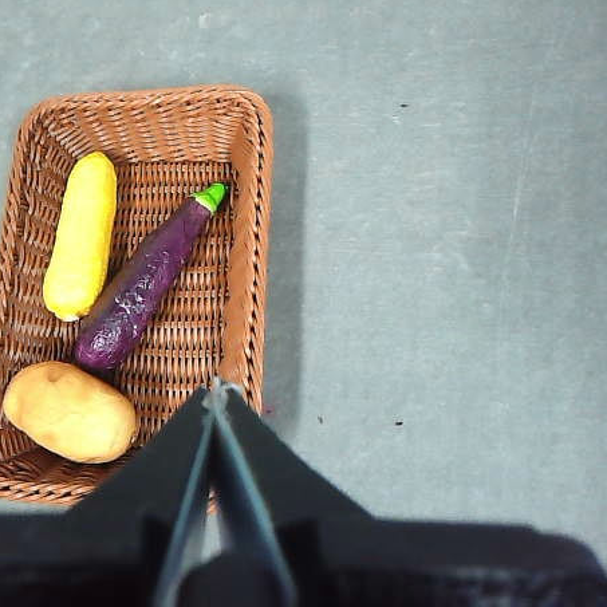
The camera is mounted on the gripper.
(1) How far off is the potato near 70,413 from the eggplant near 146,282? Tell me briefly.
Solution: approx 10.0 cm
(2) I wonder which is bigger, the potato near 70,413 or the eggplant near 146,282. Answer in a sentence.
Solution: I think the eggplant.
(3) How wide does the hand have to open to take the potato near 70,413? Answer in a sentence.
Solution: I'd say 5.4 cm.
